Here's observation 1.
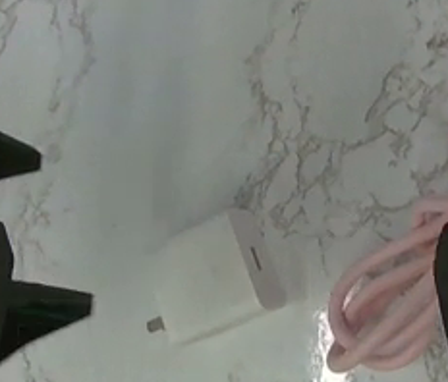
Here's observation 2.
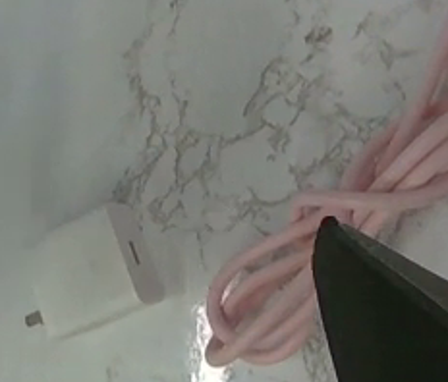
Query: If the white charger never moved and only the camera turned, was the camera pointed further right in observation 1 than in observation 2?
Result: no
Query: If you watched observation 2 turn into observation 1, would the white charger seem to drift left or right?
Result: right
